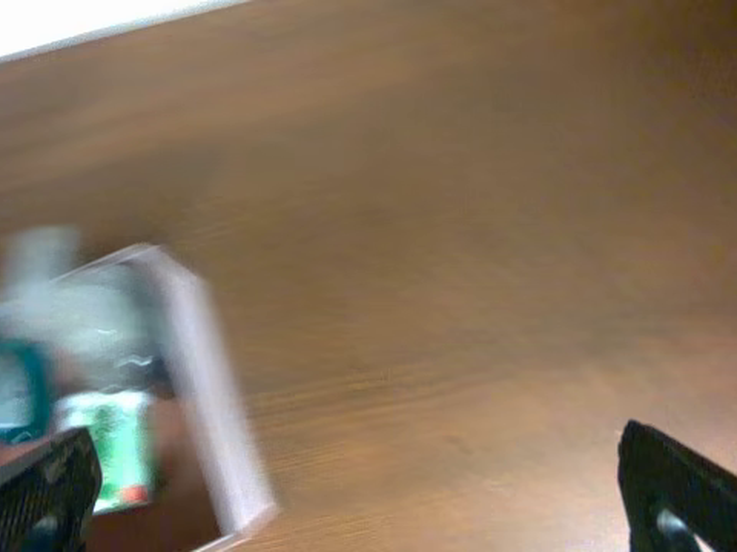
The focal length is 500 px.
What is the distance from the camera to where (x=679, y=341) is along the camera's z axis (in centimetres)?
38.4

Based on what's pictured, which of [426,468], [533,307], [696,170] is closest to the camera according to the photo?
[426,468]

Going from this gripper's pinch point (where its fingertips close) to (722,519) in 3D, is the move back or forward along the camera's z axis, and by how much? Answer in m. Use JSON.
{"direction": "back", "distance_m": 0.026}

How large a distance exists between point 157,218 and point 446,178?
0.250 metres

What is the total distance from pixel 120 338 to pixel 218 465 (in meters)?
0.146

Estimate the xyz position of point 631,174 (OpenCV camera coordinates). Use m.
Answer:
(0.216, -0.084, 0.420)

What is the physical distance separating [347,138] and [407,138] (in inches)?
2.05

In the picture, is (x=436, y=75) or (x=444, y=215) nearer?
(x=444, y=215)

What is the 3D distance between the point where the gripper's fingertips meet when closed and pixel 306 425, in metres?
0.292

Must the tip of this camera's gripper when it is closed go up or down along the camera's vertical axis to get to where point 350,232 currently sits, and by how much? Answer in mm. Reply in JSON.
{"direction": "up", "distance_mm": 71}

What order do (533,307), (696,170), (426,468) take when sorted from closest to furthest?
(426,468) → (533,307) → (696,170)

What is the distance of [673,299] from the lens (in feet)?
1.285

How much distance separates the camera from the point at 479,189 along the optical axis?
1.378 feet

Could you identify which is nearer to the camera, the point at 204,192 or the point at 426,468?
the point at 426,468

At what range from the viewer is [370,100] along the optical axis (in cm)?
44.6

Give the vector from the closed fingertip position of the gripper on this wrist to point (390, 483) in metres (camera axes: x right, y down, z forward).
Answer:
(0.021, 0.116, 0.267)

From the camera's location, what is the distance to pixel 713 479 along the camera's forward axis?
0.073 metres

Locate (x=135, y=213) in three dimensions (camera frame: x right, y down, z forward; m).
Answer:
(-0.204, -0.054, 0.424)

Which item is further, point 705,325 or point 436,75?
point 436,75

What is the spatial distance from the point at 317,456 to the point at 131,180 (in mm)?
288

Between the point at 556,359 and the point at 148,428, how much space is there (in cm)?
31.5

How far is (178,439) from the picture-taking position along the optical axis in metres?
0.372

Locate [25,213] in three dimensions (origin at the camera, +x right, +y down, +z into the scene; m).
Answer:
(-0.308, -0.056, 0.427)

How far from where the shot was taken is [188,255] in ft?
1.350

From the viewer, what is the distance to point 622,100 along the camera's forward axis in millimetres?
438

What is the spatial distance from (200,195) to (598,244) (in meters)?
0.332

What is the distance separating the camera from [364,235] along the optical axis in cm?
41.2
